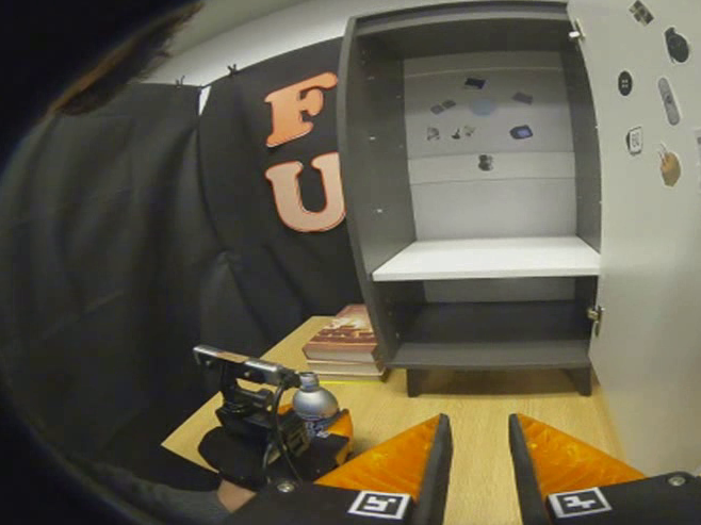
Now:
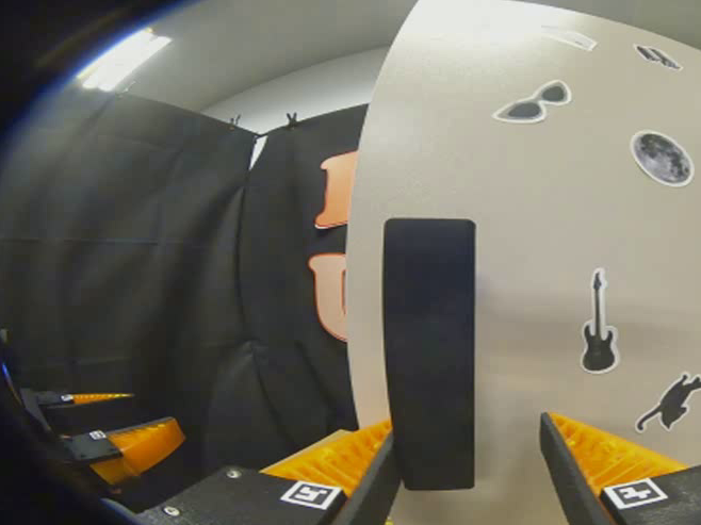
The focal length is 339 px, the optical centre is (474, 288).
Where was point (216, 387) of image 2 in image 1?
[202, 307]
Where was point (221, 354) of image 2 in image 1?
[201, 275]
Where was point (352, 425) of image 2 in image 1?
[323, 307]
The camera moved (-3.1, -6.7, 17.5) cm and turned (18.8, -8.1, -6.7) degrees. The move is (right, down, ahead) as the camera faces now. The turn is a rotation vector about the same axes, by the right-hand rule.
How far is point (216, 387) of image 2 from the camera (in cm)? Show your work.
Same point in image 1: (202, 307)
Lens distortion: too large to triangulate
Estimated depth ~ 77.8 cm
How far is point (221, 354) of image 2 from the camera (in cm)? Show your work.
Same point in image 1: (201, 275)
Lens distortion: too large to triangulate
Estimated depth ~ 78.0 cm
